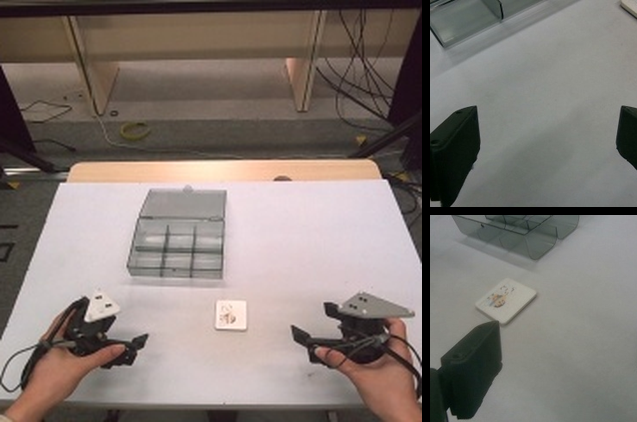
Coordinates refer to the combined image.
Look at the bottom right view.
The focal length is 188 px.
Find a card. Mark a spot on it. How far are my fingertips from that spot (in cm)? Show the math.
Where the fingertips would meet: at (567, 329), depth: about 11.2 cm
Card: at (505, 300), depth: about 22.8 cm
Ahead = object depth - fingertip depth = 22.8 - 11.2 = 11.6 cm
Right of the fingertips: about -6.7 cm
Down from the fingertips: about -2.8 cm
Distance = sqrt(ahead^2 + right^2 + down^2) = sqrt(11.6^2 + (-6.7)^2 + (-2.8)^2) = 13.7 cm
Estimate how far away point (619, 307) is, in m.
0.20
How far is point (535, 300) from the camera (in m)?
0.23
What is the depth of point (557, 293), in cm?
22.9
